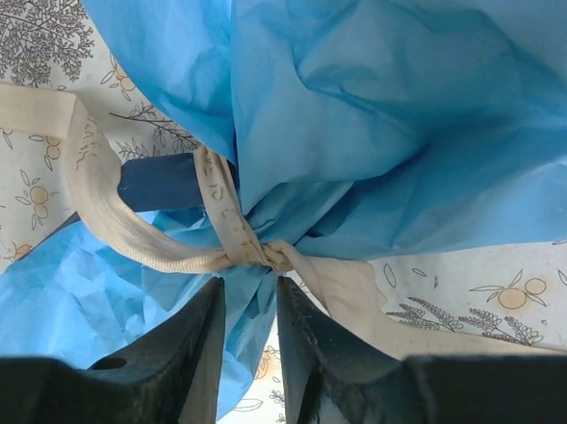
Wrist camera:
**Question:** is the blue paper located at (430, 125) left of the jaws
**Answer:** no

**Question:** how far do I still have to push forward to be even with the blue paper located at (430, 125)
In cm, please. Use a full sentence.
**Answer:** The approach-axis offset between the TCP and the blue paper located at (430, 125) is 1.7 cm.

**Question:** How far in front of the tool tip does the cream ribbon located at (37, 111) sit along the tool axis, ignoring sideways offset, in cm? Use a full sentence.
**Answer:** Only counting the approach direction, the cream ribbon located at (37, 111) is forward of the fingertip plane by 12.2 cm.

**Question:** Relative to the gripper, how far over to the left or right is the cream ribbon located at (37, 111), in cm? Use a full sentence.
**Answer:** The TCP must translate sideways to align with the cream ribbon located at (37, 111), by 12.1 cm to the left.

